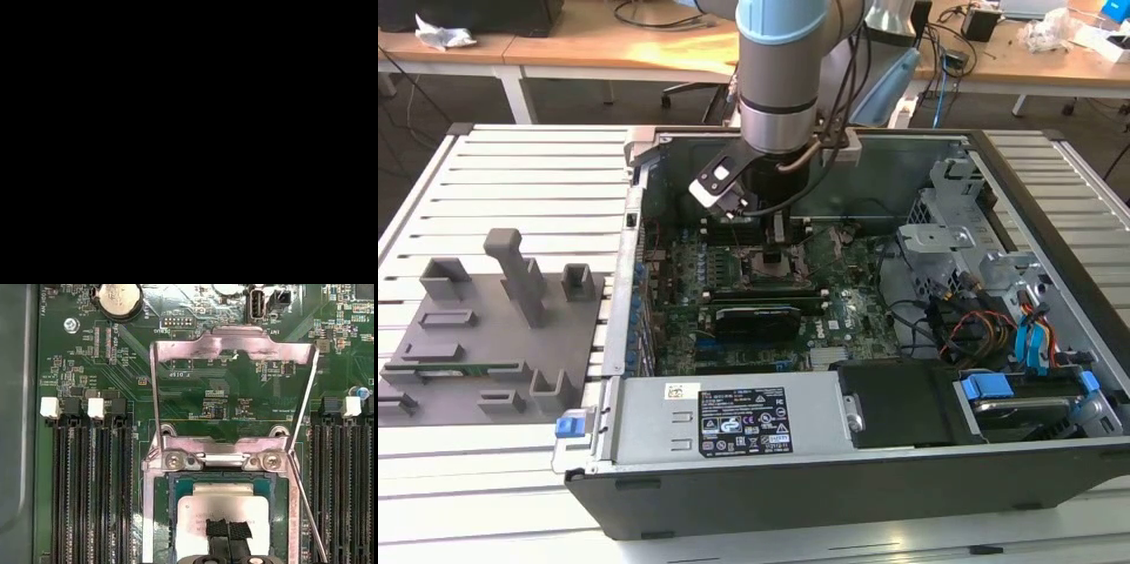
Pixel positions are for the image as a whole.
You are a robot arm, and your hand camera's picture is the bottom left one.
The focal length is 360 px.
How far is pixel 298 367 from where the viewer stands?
6.85 inches

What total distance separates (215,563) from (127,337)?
4.41 inches

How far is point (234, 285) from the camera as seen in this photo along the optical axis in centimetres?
17.5

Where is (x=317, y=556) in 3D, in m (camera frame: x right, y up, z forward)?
(0.064, -0.065, 0.177)

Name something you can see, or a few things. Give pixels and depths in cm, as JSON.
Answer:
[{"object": "metal-framed socket", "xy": [164, 516], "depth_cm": 17.9}, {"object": "cpu", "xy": [218, 507], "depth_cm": 17.1}]

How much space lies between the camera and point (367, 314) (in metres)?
0.174

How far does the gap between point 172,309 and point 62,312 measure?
0.178 ft

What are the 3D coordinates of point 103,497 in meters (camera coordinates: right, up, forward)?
(-0.040, -0.035, 0.179)

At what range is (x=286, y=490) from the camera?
177mm

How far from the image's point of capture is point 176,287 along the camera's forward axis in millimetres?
175

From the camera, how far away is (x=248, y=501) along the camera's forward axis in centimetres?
17.1

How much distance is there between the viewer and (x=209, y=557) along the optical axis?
0.122 meters

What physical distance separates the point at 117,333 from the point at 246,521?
0.107 m

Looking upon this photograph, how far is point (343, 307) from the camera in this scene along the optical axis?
174 millimetres

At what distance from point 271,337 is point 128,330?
0.070m
